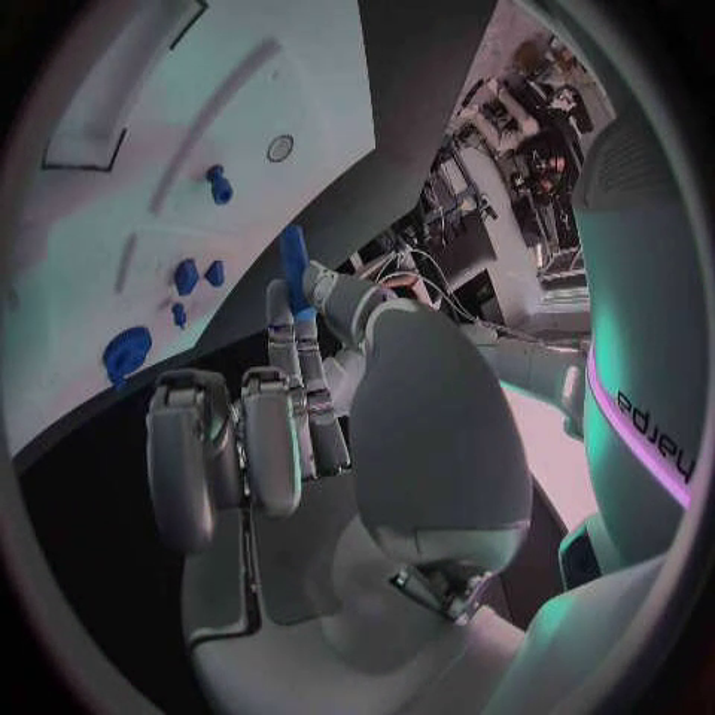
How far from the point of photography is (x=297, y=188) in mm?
174

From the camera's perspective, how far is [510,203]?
2038 mm

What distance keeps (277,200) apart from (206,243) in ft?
0.25

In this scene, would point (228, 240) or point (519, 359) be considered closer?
point (228, 240)

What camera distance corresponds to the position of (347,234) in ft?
1.36

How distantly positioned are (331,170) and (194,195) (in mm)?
146

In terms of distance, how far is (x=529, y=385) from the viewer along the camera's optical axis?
0.31 m

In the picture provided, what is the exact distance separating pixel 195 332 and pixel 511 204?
3.58m

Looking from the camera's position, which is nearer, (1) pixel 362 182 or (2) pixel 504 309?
(1) pixel 362 182

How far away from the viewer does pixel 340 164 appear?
0.602ft

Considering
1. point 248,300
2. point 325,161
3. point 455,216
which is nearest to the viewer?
point 325,161

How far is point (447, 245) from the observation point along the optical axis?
1.33 meters

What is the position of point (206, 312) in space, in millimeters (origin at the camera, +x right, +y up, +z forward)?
(-216, 54, 249)

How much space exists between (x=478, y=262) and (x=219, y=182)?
1.61 metres

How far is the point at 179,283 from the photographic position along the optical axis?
5.26 inches

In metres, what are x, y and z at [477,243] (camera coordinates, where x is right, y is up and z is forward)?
(0.923, 0.674, 1.218)

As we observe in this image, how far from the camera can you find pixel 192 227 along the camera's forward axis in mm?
114

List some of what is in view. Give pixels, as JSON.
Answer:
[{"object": "slim blue peg", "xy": [294, 253]}]
